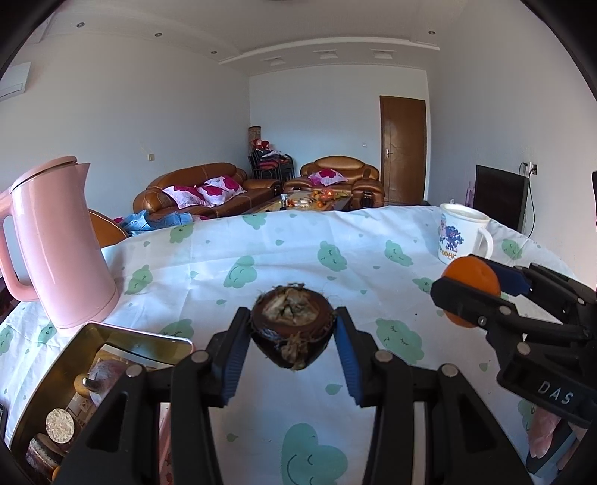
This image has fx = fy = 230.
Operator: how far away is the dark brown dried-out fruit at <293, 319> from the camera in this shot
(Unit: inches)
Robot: roughly 4.0 inches
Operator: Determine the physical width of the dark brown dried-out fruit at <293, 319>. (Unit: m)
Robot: roughly 0.040 meters
